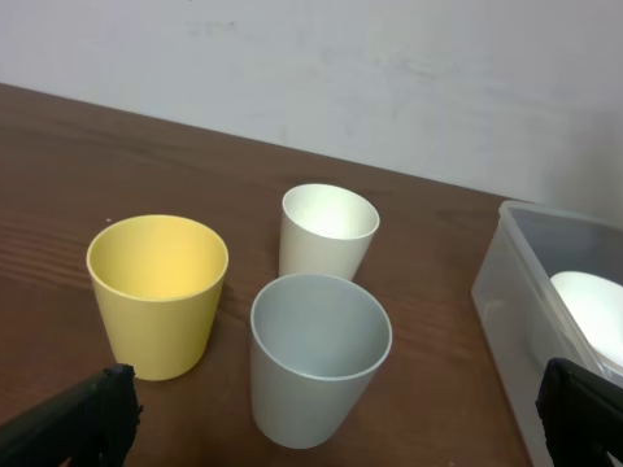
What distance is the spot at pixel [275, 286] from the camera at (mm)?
237 mm.
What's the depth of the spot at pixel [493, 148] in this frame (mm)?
570 mm.
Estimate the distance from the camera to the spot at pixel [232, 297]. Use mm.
343 mm.
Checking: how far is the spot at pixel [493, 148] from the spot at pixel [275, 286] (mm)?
454 mm.
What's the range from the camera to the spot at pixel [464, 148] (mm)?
573 mm.
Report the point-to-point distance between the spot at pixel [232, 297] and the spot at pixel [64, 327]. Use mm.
117 mm.
